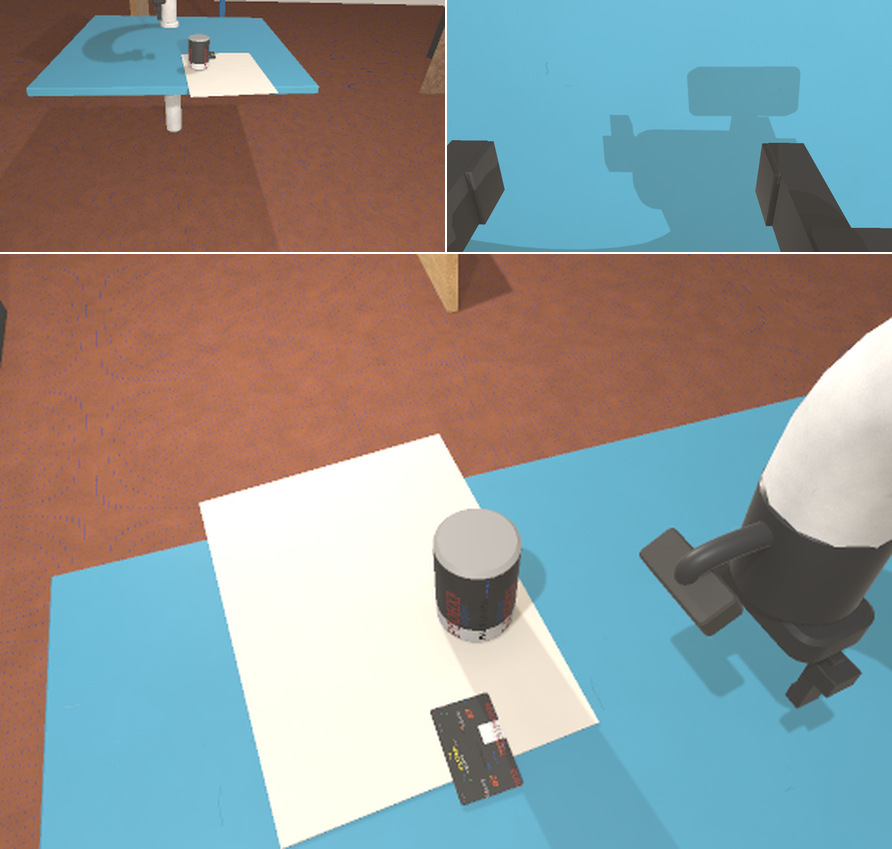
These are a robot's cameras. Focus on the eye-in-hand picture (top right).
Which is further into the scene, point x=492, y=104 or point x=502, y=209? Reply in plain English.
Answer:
point x=502, y=209
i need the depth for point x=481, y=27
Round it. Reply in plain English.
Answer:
Around 24 cm.
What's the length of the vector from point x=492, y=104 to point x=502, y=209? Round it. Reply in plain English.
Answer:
~9 cm
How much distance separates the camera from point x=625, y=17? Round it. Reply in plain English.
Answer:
About 24 cm.
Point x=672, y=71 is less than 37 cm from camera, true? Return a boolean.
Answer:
True
